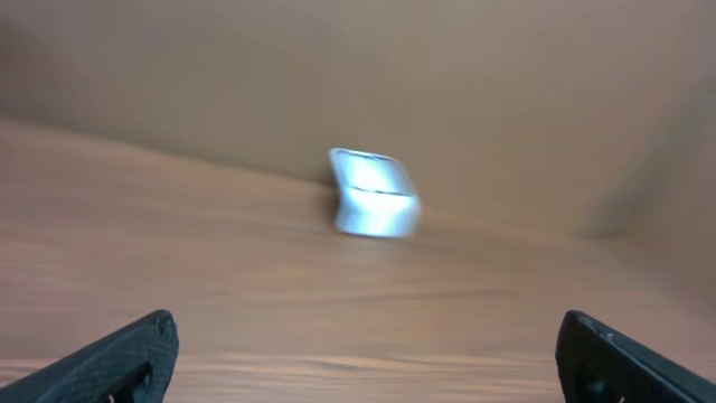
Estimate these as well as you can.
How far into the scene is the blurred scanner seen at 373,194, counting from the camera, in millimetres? 516 millimetres.
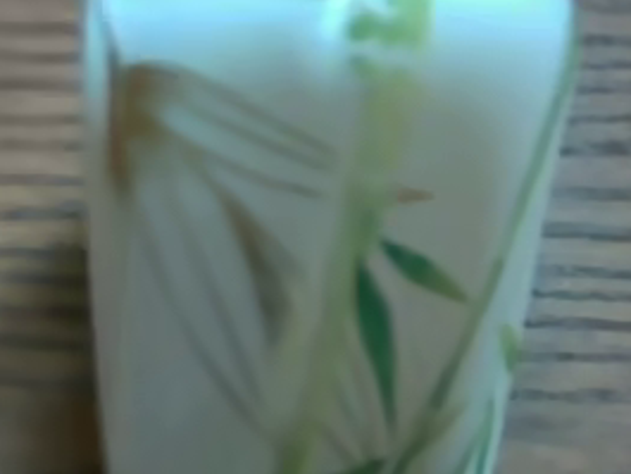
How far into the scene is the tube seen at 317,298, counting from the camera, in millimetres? 73 millimetres.
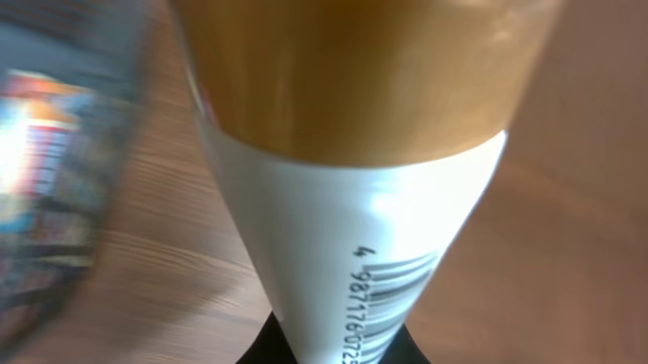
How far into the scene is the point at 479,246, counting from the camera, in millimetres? 652 millimetres.
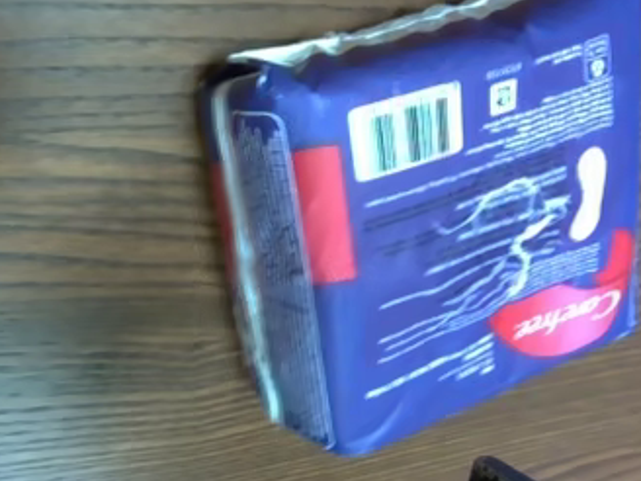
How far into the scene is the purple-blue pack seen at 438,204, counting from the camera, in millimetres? 186 millimetres.
